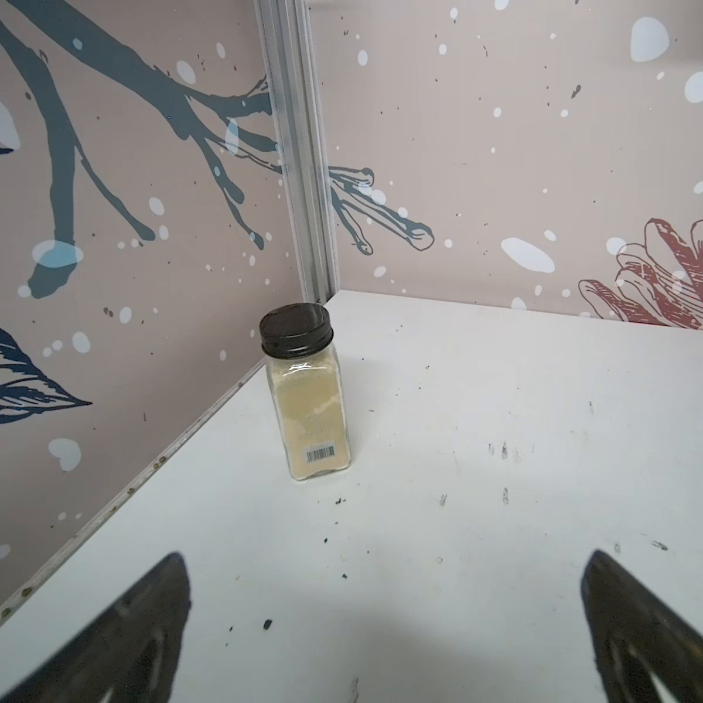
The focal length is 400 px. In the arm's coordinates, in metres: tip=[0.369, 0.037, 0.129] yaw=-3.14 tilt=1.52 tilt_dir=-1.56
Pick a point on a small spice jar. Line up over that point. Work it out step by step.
Small spice jar: at (296, 333)
Where the gripper would land: below the picture
Error right in the picture ≈ -0.047 m
Error up in the picture ≈ 0.144 m
Picture right, in the arm's axes = (cos(yaw), sin(yaw)) = (cos(-3.14), sin(-3.14)) = (-1.000, -0.002)
Picture up, in the arm's axes = (-sin(yaw), cos(yaw)) = (0.002, -1.000)
Move = error right × picture right + error up × picture up = -0.047 × (-1.000, -0.002) + 0.144 × (0.002, -1.000) = (0.047, -0.144) m
Goal = tip + move = (0.369, 0.037) + (0.047, -0.144) = (0.416, -0.107) m
Length of the move = √(0.047² + (-0.144)²) = 0.151 m
Lined up before the move (within 0.02 m)? 0.151 ≥ 0.02, so no
